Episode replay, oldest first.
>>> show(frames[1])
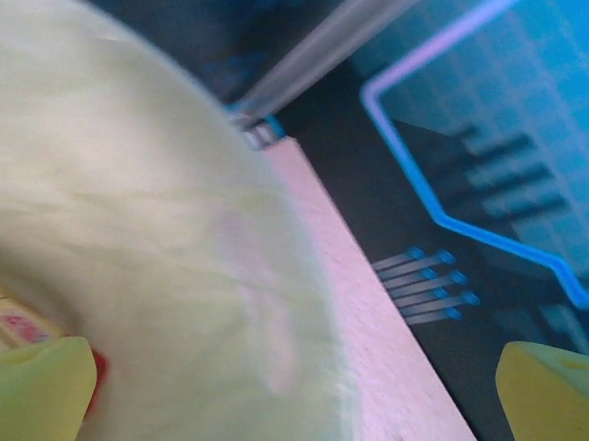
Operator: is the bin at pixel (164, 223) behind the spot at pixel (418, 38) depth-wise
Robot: Nope.
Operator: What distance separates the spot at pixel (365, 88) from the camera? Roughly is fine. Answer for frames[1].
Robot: Approx. 550 millimeters.
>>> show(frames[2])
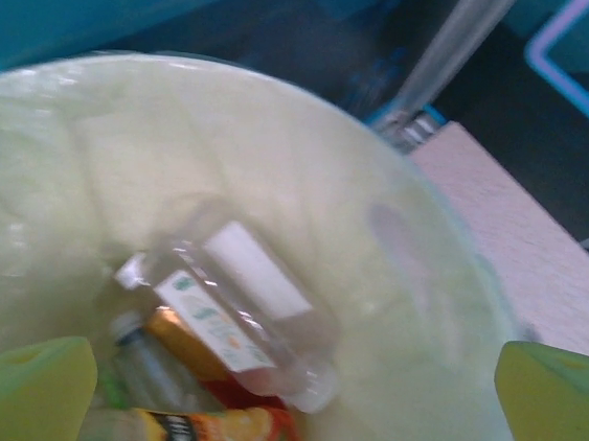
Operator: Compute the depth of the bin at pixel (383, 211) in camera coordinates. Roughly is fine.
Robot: Approx. 214 millimeters.
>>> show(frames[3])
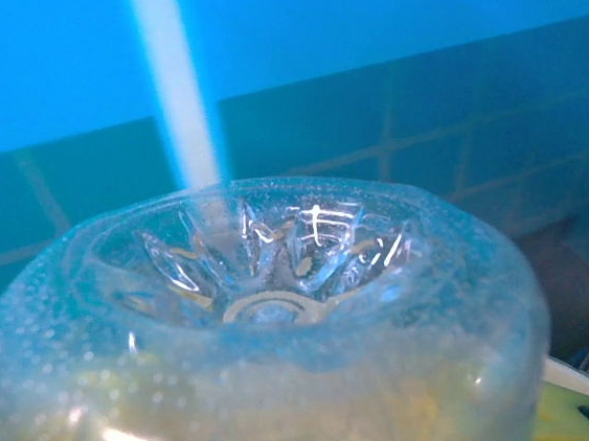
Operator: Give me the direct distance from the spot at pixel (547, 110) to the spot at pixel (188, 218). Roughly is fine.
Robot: Approx. 148 millimeters.
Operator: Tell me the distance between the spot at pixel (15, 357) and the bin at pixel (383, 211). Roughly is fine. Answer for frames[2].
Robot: Approx. 172 millimeters.
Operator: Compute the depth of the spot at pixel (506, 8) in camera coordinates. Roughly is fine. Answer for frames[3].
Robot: Approx. 128 millimeters.
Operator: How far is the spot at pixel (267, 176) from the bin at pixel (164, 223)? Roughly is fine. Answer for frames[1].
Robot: Approx. 78 millimeters.
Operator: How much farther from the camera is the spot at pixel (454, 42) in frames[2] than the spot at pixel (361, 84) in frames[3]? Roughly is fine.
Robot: 399 millimeters.
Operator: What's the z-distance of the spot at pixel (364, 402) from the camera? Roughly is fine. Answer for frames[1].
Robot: Approx. 572 millimeters.
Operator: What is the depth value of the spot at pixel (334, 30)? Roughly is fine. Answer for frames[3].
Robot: Approx. 112 millimeters.
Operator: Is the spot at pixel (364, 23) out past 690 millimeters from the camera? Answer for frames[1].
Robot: Nope.
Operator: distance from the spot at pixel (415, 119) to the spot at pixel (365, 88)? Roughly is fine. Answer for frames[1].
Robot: Approx. 81 millimeters.
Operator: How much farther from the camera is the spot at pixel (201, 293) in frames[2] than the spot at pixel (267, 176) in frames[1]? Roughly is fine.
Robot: 110 millimeters.
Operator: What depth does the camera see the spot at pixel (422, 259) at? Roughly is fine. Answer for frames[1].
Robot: Approx. 622 millimeters.
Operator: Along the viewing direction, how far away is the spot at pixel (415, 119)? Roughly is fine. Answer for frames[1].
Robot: Approx. 531 millimeters.
